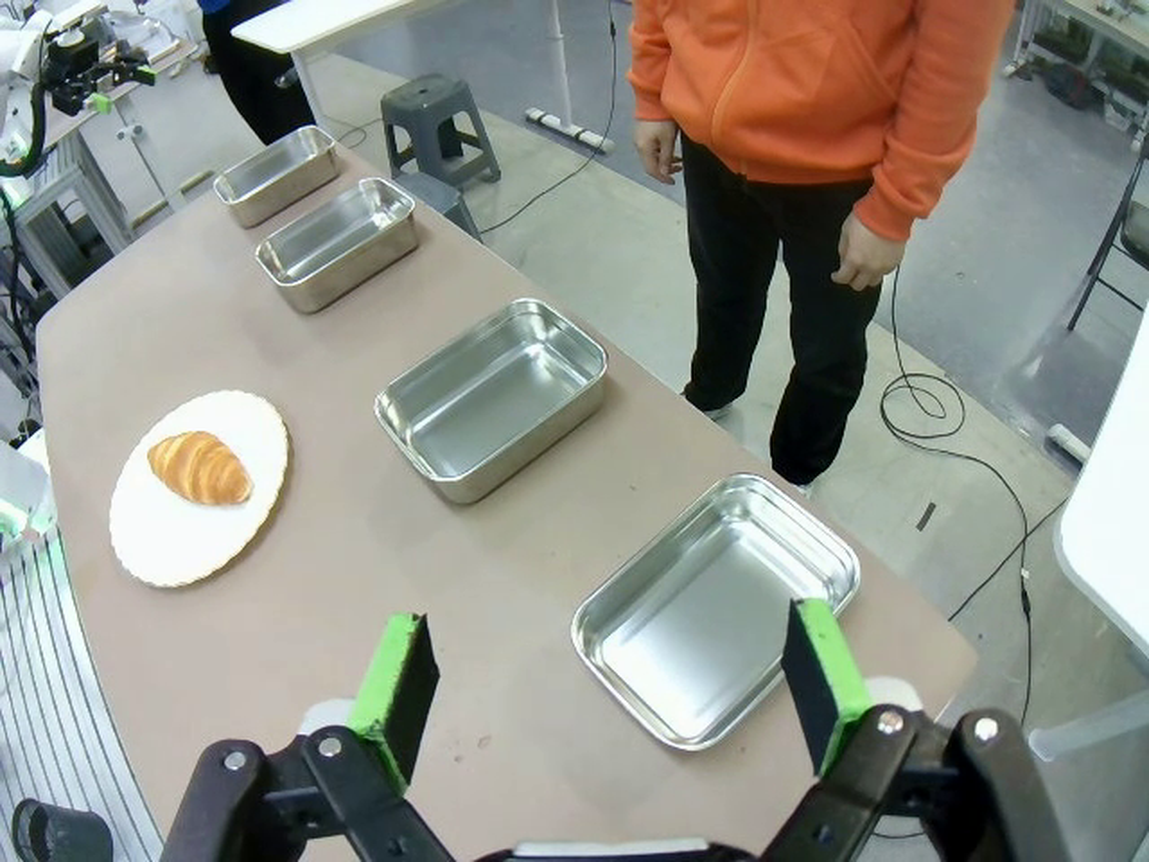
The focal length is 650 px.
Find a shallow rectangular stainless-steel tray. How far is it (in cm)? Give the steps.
Location: (684, 633)
Endpoints: (621, 702), (809, 514)
Size in pixels = √((809 − 621)² + (702 − 514)²) = 266 px
Real size ≈ 18.4 cm
Distance from the camera = focal length × real size / size in pixels = 650 × 18.4 / 266 = 45.0 cm
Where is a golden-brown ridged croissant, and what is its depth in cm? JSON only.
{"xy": [192, 462], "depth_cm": 54.6}
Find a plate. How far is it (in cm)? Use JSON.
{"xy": [173, 539], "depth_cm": 53.3}
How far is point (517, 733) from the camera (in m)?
0.425
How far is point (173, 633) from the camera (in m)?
0.490
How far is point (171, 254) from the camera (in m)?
0.820
